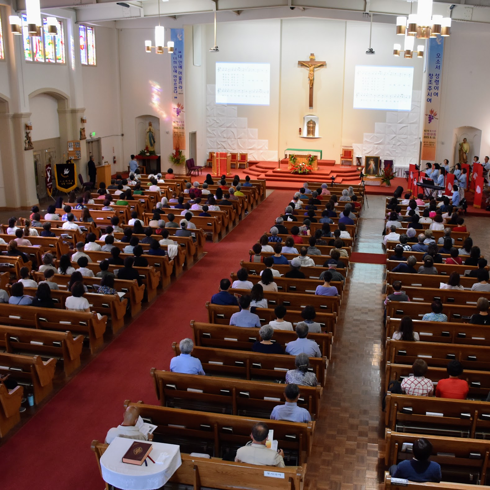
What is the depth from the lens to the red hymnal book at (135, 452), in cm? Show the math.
Opposite edges: (121, 458), (151, 458)
Physical size across the line of sight ≈ 22.5 cm
Apparent size = 151 − 121 = 30 px
Focal length ≈ 550 px
Depth = focal length × physical size ÷ apparent size = 550 × 22.5 ÷ 30 = 412.5 cm
